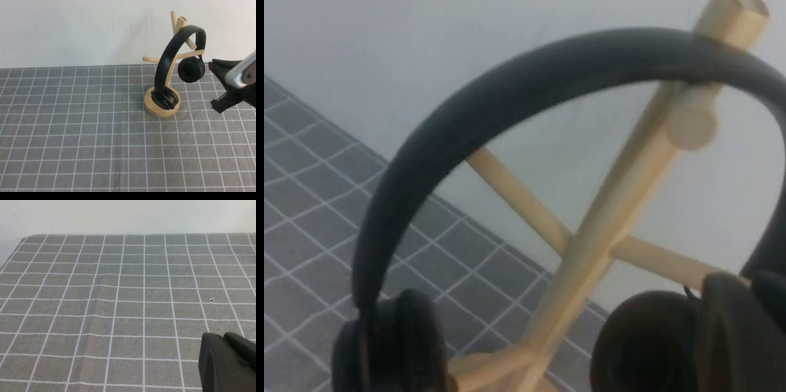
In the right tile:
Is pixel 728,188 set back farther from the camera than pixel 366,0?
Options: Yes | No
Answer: No
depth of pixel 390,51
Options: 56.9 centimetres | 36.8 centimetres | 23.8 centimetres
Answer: 56.9 centimetres
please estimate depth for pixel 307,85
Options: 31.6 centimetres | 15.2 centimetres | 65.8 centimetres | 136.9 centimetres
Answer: 65.8 centimetres
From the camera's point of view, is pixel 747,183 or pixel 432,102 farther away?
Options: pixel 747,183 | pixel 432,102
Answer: pixel 432,102
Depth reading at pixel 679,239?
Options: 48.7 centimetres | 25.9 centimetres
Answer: 48.7 centimetres
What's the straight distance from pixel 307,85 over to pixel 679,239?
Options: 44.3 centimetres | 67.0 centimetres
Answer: 44.3 centimetres
